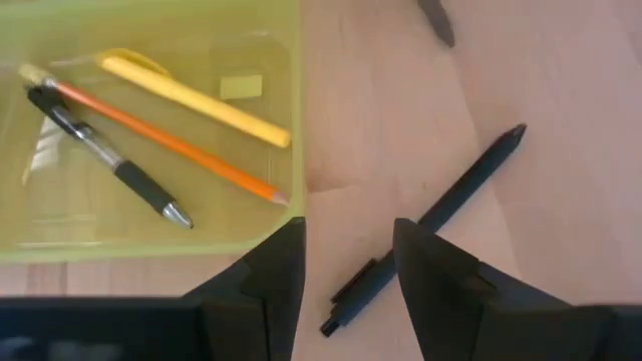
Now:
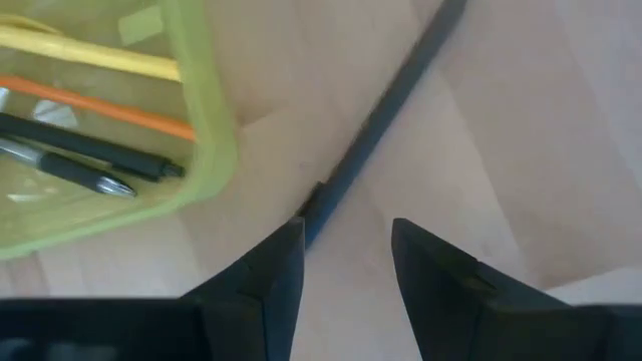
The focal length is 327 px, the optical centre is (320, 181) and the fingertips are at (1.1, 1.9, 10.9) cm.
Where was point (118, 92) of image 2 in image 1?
[205, 136]
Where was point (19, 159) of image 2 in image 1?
[98, 158]
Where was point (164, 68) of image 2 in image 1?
[263, 130]
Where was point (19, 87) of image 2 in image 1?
[108, 112]
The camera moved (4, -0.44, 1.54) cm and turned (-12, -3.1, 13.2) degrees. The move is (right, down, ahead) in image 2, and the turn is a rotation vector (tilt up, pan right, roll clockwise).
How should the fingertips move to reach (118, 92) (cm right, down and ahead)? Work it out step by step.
In image 1: (205, 136)
Lens distortion: small
Without the rotation = (205, 136) rotated by (12, 3.1, -13.2) degrees = (205, 92)
Shift in x = 205 - 118 = 87 px
Pixels from centre = 205 - 320 = -115 px
Depth = (focal length * move right - pixels from centre * move ahead) / shift = (327 * 4 - (-115) * 1.54) / 87 = (1308 - (-177.1)) / 87 = 1485.1 / 87 = 17.1 cm
Right of the camera = (x - centre x) * depth / focal length = (118 - 320) * 17.1 / 327 = -10.6 cm
Down from the camera = (y - centre y) * depth / focal length = (92 - 181) * 17.1 / 327 = -4.7 cm
From the fingertips = (right, down, depth) - fingertips = (-10.6, -4.7, 17.1) - (1.1, 1.9, 10.9) = (-11.7, -6.6, 6.2) cm
Between the fingers? no
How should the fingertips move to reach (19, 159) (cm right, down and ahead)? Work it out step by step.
In image 1: (98, 158)
Lens distortion: small
Without the rotation = (98, 158) rotated by (12, 3.1, -13.2) degrees = (112, 139)
Shift in x = 112 - 19 = 93 px
Pixels from centre = 112 - 320 = -208 px
Depth = (focal length * move right - pixels from centre * move ahead) / shift = (327 * 4 - (-208) * 1.54) / 93 = (1308 - (-320.32)) / 93 = 1628.32 / 93 = 17.5 cm
Right of the camera: about -16.3 cm
Down from the camera: about -1.1 cm
From the fingertips = (right, down, depth) - fingertips = (-16.3, -1.1, 17.5) - (1.1, 1.9, 10.9) = (-17.4, -3.0, 6.6) cm
Between the fingers? no
